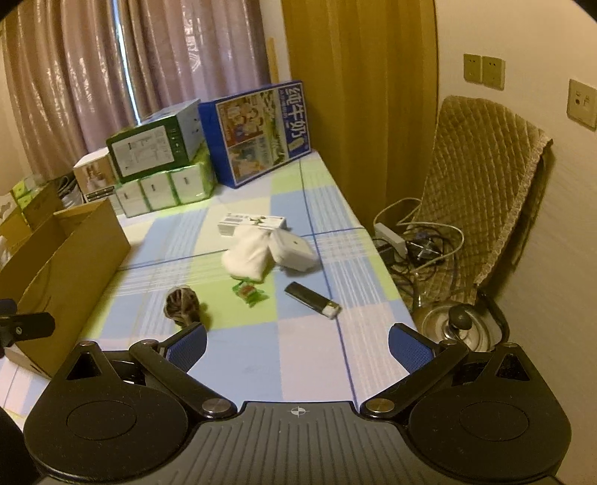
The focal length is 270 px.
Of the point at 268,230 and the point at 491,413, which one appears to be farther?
the point at 268,230

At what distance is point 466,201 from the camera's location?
0.70m

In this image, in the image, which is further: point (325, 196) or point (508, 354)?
point (325, 196)

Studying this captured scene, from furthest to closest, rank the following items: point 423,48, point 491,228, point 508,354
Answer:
point 423,48, point 491,228, point 508,354

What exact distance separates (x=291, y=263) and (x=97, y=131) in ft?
5.76

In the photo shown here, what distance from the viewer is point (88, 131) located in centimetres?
127.2

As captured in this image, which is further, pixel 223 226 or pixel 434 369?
pixel 223 226

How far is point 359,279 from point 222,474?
1.232 ft

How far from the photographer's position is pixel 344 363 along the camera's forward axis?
0.30m

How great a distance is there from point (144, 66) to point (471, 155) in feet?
5.42

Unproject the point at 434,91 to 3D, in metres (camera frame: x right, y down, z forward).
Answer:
(0.476, -0.578, 0.763)

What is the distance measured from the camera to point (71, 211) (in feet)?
1.54

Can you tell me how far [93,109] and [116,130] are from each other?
0.24m

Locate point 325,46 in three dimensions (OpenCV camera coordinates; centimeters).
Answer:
(8.0, -61.8, 64.5)

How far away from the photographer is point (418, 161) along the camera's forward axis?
93.9 cm

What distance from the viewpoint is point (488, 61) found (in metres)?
0.48

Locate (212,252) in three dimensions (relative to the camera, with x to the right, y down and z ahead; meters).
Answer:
(-0.157, -0.010, 0.494)

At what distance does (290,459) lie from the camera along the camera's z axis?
4.2 cm

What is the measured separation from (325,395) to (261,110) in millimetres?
637

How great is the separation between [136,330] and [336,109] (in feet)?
2.61

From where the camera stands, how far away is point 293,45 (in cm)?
63.5

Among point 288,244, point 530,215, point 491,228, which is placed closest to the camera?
point 288,244

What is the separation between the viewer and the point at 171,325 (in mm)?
368
